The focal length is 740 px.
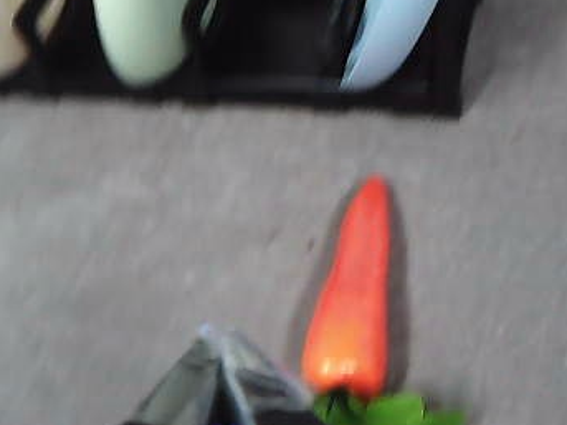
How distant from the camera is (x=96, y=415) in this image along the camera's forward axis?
1.325 feet

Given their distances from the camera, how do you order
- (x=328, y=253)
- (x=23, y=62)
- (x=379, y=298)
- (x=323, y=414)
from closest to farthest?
(x=323, y=414) < (x=379, y=298) < (x=328, y=253) < (x=23, y=62)

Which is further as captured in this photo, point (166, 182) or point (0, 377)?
point (166, 182)

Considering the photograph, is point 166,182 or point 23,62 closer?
point 166,182

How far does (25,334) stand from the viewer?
445 millimetres

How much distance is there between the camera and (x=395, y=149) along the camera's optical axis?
463 millimetres

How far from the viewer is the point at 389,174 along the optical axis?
454 millimetres

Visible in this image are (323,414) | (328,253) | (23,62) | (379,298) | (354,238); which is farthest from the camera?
(23,62)

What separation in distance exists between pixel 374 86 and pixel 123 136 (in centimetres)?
18.1

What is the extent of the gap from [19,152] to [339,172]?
0.244 metres

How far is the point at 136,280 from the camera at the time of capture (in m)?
0.450

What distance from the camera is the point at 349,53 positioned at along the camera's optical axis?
43.1cm

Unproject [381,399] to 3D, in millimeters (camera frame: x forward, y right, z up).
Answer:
(375, 48, -92)

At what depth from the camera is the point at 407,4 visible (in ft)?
1.221

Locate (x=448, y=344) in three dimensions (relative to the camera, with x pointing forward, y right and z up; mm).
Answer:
(384, 83, -67)

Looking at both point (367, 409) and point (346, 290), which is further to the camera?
point (346, 290)

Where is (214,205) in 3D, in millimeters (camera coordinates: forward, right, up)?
(469, -44, 4)

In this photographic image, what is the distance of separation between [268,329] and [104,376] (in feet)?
0.320

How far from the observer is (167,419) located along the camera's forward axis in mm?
97

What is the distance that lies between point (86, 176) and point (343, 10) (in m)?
0.207

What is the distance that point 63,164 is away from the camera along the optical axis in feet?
1.712

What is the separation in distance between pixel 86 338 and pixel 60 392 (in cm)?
3.5
